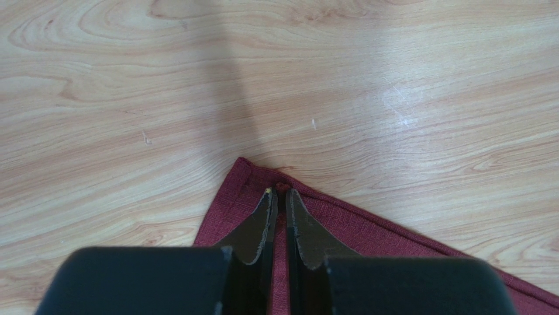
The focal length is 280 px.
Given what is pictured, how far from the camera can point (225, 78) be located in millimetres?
129

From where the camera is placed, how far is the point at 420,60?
4.97 inches

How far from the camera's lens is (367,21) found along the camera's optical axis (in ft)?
0.392

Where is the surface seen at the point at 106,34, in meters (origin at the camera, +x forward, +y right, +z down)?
(0.120, -0.076, -0.054)

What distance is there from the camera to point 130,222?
0.528 feet

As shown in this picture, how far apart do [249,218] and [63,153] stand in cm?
11.1

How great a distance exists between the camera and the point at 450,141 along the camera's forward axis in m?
0.143

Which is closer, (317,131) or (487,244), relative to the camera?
(317,131)

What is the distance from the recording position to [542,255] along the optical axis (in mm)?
175

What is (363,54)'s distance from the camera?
0.125m

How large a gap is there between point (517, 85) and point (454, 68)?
3.2 cm

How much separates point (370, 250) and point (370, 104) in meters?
0.087

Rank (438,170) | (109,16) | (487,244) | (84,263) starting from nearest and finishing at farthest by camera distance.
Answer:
(84,263), (109,16), (438,170), (487,244)

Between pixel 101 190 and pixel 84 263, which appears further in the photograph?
pixel 101 190

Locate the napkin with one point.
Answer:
[367, 230]

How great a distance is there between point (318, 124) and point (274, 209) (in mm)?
49

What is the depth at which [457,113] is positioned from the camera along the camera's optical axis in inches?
5.38

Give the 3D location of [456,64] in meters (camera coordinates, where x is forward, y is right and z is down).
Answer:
(0.127, 0.078, -0.043)
